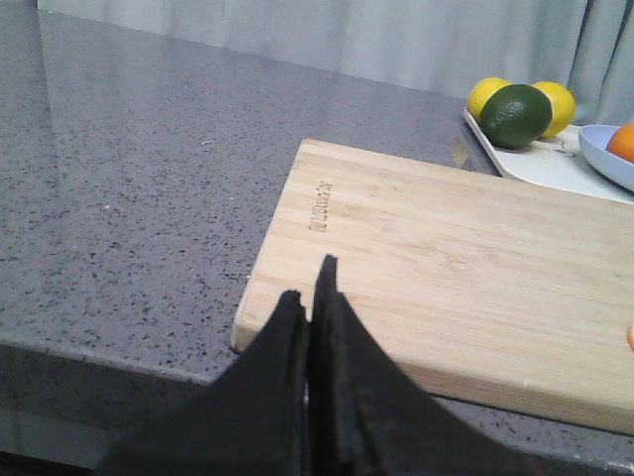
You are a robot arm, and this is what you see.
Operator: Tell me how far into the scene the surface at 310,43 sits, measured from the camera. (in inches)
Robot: 29.2 inches
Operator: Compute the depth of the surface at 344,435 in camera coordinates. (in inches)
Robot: 2.8 inches
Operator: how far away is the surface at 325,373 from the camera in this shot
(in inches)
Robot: 3.8 inches
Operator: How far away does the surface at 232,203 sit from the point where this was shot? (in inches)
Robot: 12.4 inches
